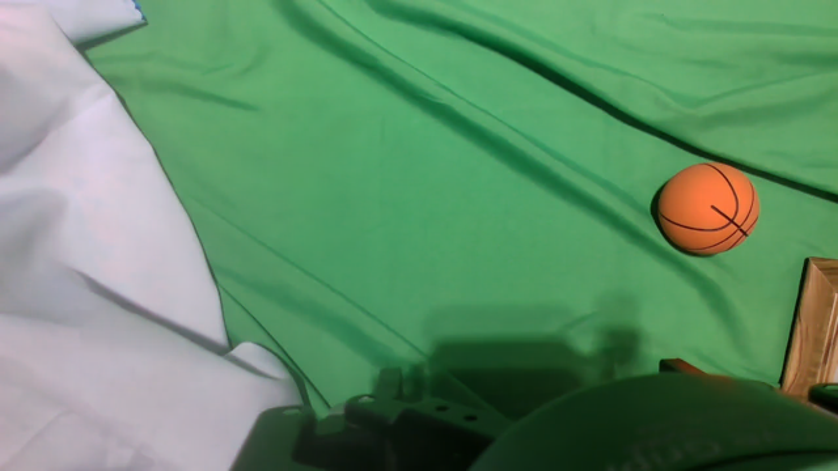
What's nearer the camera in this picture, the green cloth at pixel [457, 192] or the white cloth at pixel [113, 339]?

the white cloth

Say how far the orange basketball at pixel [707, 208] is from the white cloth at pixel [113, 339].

361 mm

